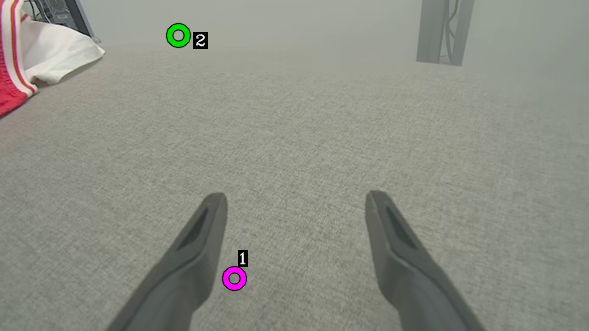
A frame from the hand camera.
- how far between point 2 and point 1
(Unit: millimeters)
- Between point 2 and point 1, the distance is 824 millimeters.
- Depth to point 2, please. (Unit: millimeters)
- In camera coordinates, point 2 has a depth of 822 millimeters.
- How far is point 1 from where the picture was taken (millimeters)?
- Point 1 sits 128 millimeters from the camera.
